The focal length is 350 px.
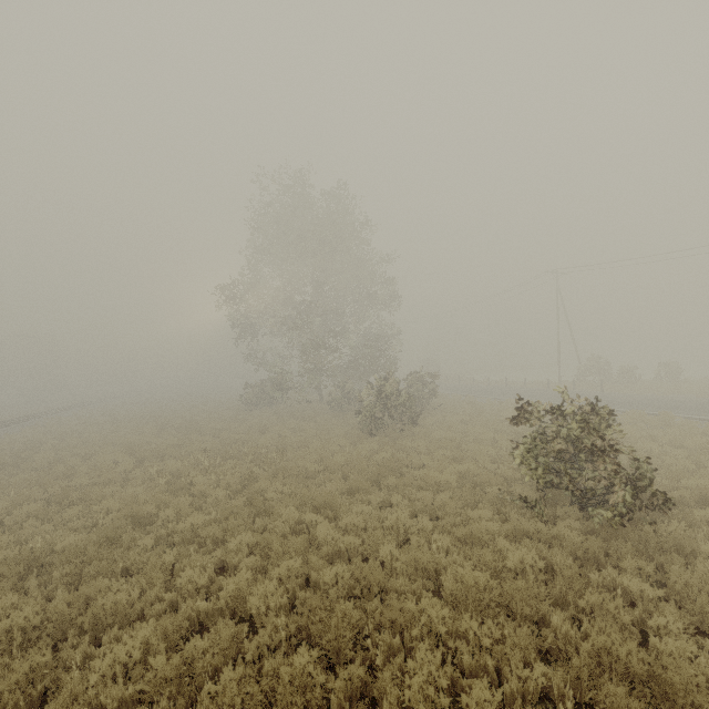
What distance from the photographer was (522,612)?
5191mm

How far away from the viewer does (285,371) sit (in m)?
27.5

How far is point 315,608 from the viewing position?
5.47m

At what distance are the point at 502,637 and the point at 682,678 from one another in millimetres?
1927

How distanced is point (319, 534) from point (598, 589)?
505 centimetres

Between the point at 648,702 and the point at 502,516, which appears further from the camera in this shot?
the point at 502,516

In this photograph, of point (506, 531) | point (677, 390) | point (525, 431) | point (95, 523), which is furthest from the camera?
point (677, 390)

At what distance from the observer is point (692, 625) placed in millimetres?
5121

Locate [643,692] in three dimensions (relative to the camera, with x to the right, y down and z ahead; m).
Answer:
(3.10, 3.63, 3.80)

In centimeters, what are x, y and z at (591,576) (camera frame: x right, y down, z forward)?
(400, 376, 600)

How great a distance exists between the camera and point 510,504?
8.71m

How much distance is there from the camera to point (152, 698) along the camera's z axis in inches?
177

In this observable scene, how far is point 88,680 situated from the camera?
15.1 ft

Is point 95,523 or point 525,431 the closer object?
point 95,523

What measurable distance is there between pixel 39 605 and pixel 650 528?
10.8 meters

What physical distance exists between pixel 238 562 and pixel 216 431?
1587cm

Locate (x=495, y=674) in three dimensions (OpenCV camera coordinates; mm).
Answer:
(1749, 3958, 4391)

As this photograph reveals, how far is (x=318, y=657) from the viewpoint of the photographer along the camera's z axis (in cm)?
507

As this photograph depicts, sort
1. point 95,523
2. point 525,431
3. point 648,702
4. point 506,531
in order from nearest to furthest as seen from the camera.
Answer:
point 648,702 → point 506,531 → point 95,523 → point 525,431

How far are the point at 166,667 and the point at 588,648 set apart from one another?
5.26 m

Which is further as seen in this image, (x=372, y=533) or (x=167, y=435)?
(x=167, y=435)

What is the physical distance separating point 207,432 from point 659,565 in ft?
67.6
